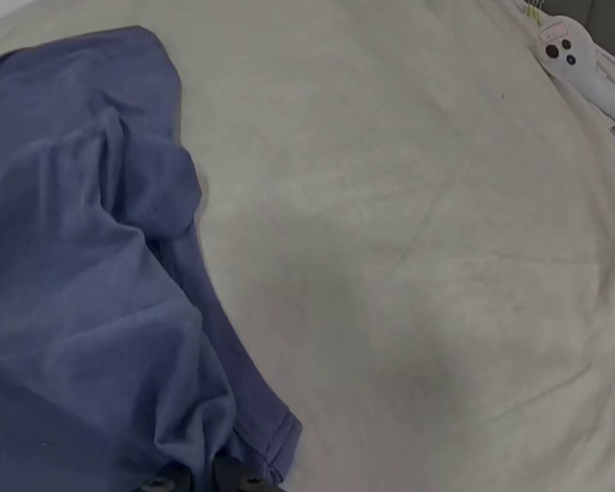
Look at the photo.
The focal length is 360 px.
Q: I want to know how far point (190, 228) is from the camera. Answer in cm. Reply in plain English.
A: That's 15.8 centimeters.
Q: Which of point (35, 36) and point (209, 381) is the camera farther from? Reply in plain English.
A: Point (35, 36) is deeper.
Q: How far off is point (391, 14) from whoever took this picture? Answer in cm. Reply in plain English.
A: Roughly 31.1 centimeters from the viewpoint.
Q: Next, the distance between point (35, 36) and point (458, 49). Answer in cm. Reply in plain English.
A: Estimated: 51.0 centimeters.
Q: If I'm looking through this camera, how far away is point (330, 438)? Answer in cm. Reply in plain English.
A: Depth: 11.4 centimeters.
Q: which of point (458, 49) and point (229, 274) does the camera see from farther away
Reply in plain English.
A: Point (458, 49), it's more distant.
